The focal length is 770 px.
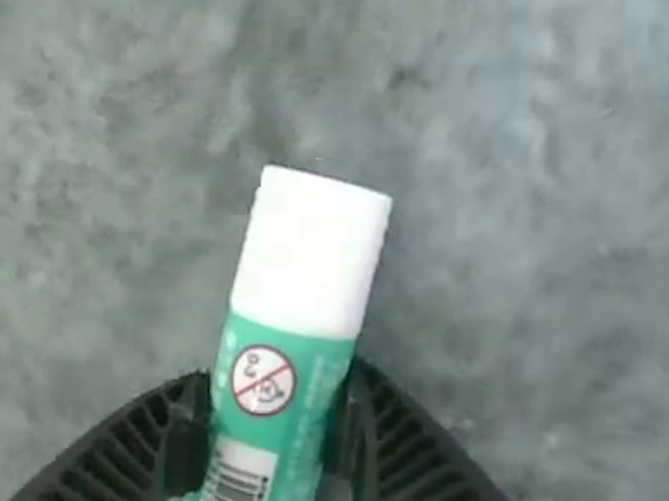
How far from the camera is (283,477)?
0.437 feet

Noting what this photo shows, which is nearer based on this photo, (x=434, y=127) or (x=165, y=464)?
(x=165, y=464)

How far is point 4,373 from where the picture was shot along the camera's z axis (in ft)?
0.584

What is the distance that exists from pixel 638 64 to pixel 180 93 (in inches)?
3.61

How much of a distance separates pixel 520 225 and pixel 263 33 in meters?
0.066

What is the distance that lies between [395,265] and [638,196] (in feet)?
0.157

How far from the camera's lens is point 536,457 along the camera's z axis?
0.515 ft

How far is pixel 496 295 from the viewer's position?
0.510 ft

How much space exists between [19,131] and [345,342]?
0.091 meters

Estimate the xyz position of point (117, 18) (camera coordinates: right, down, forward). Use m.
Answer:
(-0.047, -0.050, 0.167)

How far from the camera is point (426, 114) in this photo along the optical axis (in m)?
0.156

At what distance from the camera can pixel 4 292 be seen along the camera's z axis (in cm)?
17.7

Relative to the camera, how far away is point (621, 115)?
5.90 inches

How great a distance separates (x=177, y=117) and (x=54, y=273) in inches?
1.81

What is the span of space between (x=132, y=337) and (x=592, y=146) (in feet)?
0.345

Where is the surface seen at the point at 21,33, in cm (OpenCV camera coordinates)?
(-6.9, -4.8, 17.0)

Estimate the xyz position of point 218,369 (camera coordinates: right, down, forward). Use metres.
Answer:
(-0.020, 0.021, 0.135)

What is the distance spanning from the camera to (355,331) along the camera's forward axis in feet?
0.472

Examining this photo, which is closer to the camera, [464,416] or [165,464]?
[165,464]

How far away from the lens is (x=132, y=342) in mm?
173
